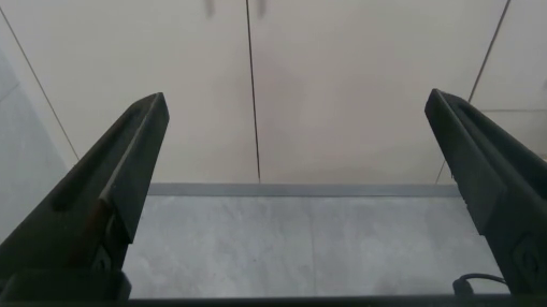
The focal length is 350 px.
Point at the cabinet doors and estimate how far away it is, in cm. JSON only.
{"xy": [361, 48], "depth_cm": 58.9}
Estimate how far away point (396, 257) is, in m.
0.774
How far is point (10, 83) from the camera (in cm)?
63.7
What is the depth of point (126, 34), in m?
0.584
